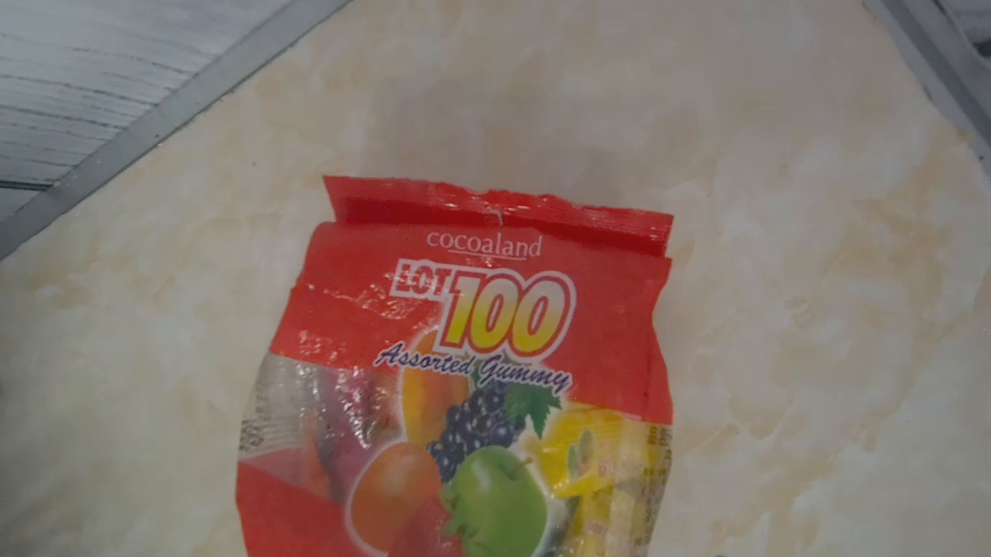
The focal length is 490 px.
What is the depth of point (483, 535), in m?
0.157
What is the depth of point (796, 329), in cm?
19.7
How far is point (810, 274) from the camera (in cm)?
19.7
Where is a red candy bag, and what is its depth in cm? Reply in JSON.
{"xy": [453, 470], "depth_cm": 16.6}
